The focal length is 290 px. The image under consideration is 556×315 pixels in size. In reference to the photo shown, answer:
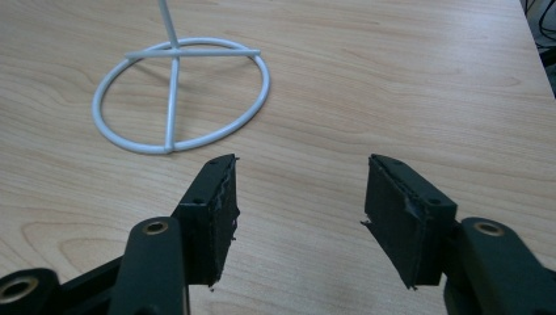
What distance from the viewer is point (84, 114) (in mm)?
211

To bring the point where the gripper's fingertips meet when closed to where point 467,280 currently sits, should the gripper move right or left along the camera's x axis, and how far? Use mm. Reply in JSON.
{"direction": "right", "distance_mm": 31}

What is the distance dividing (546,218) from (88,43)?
0.377 metres

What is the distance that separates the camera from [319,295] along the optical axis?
0.426ft

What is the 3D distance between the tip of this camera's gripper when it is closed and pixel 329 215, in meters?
0.053

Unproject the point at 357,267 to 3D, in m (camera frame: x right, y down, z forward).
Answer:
(0.038, 0.053, 0.137)

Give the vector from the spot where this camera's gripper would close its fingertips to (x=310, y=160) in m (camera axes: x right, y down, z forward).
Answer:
(0.011, -0.004, 0.065)

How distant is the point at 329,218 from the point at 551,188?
12.8 centimetres

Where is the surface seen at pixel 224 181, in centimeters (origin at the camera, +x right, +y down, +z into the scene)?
(-1.6, 0.7, 8.6)

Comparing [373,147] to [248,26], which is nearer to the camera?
[373,147]

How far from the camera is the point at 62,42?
27.8 cm

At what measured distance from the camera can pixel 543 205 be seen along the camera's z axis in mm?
154

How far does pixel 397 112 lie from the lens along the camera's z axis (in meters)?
0.202

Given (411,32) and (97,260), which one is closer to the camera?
(97,260)

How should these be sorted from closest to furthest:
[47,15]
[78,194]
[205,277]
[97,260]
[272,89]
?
[205,277], [97,260], [78,194], [272,89], [47,15]

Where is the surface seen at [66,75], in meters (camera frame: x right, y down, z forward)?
(-0.182, -0.070, 0.243)

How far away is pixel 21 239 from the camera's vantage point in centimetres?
15.2

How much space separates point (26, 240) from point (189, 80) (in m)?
0.148

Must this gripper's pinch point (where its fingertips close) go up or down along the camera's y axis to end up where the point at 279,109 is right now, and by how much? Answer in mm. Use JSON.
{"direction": "up", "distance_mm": 41}

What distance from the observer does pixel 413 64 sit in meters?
0.235

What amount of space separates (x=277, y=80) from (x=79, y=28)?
230mm

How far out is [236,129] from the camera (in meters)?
0.196

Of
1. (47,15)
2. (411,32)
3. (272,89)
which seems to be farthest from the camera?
(47,15)

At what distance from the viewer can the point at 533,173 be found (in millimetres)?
167

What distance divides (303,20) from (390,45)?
90mm

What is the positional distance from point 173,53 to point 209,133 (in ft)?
0.215
